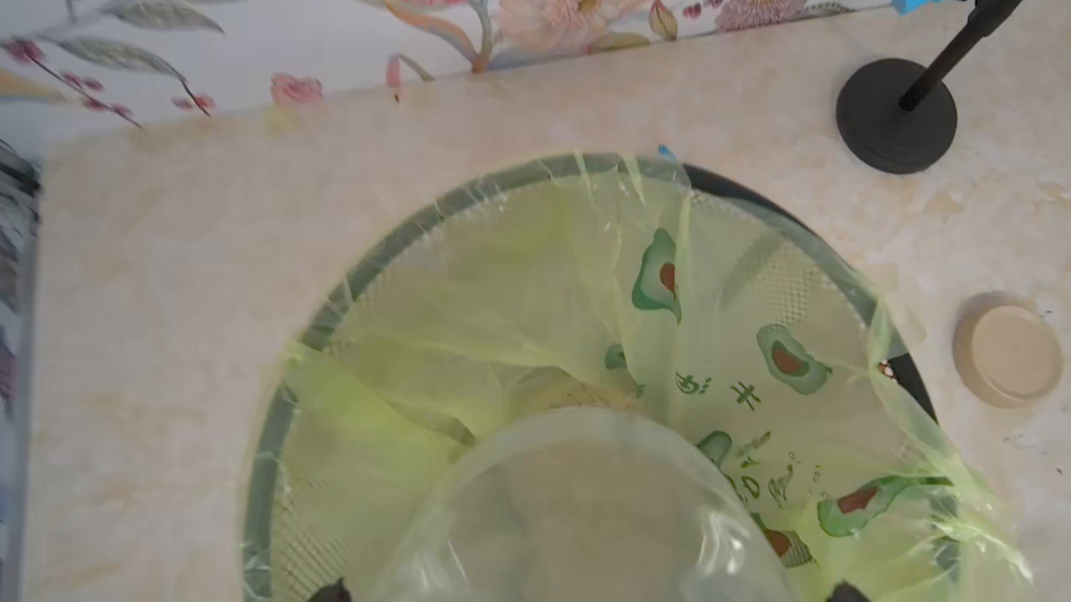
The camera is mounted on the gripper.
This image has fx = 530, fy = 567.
[request] Pulling the round beige lid at (1008, 354) toward the side edge of the photo it's closest to: right or left?
[reply] Right
[request] Suppose a toy car drives from the round beige lid at (1008, 354) straight to the photo's right side. Does it have to cross the middle of the photo?
[reply] No
[request] If the goal is to get the black stand at (898, 112) nearer the photo's vertical midline, should I tap its left or right side?
[reply] Right
